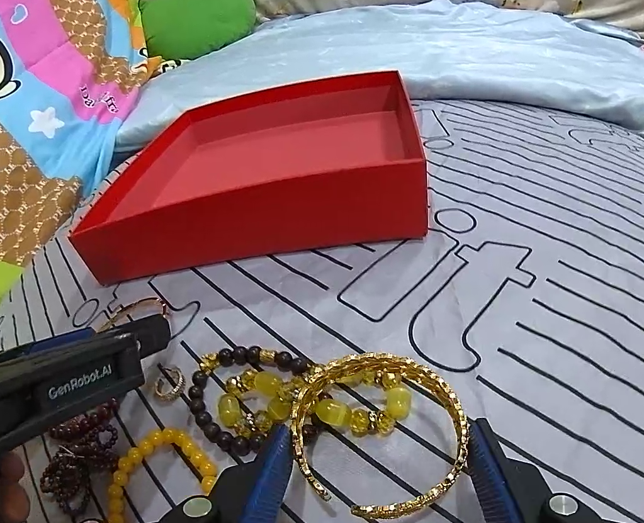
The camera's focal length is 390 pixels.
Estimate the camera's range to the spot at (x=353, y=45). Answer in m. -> 0.591 metres
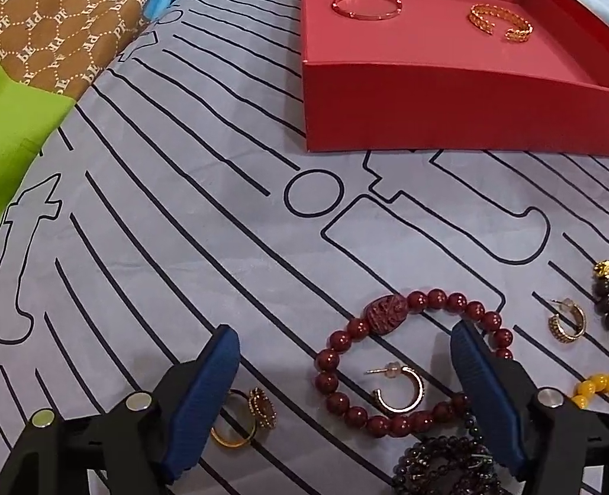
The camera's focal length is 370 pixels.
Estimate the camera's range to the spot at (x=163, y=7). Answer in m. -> 0.292 metres
